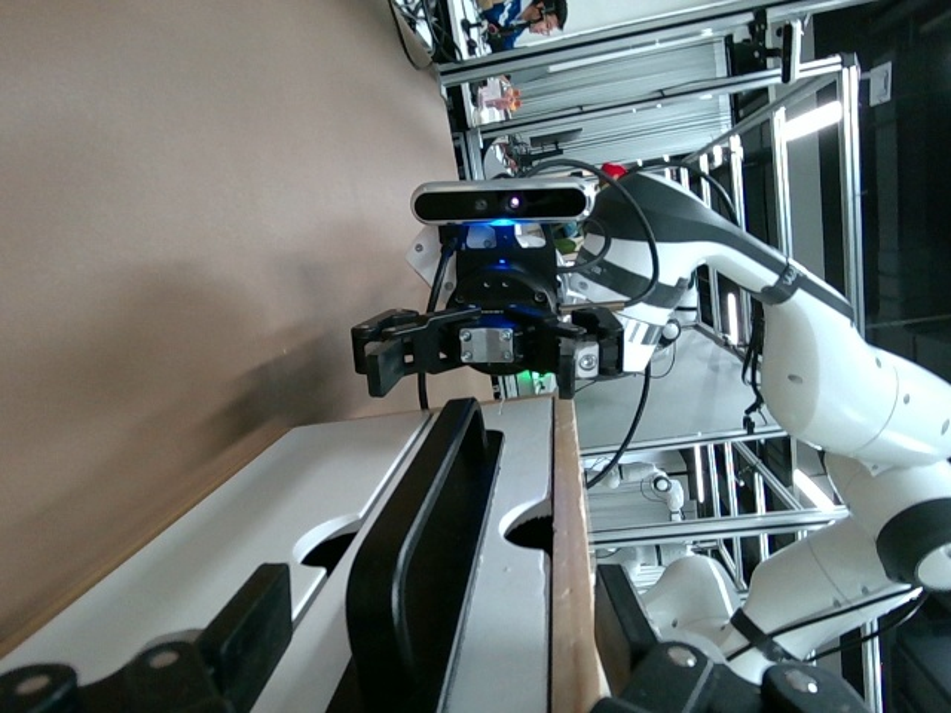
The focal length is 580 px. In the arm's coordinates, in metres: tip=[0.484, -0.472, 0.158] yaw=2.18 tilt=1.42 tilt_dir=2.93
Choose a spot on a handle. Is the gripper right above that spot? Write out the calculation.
Handle: pixel (433, 551)
Where the gripper would land: (410, 583)
Offset right in the image: about 0.019 m
Offset up in the image: about 0.016 m
Image right, in the arm's axes = (cos(yaw), sin(yaw)) = (cos(2.18), sin(2.18)) = (-0.572, 0.820)
Image up, in the arm's axes = (-sin(yaw), cos(yaw)) = (-0.820, -0.572)
Move = offset right * image right + offset up * image up = 0.019 * (-0.572, 0.820) + 0.016 * (-0.820, -0.572) = (-0.024, 0.006) m
Target = tip + move = (0.484, -0.472) + (-0.024, 0.006) = (0.460, -0.466) m
Length of the move = sqrt((-0.024)^2 + 0.006^2) = 0.025 m
Lined up (within 0.02 m)? 0.025 >= 0.02, so no
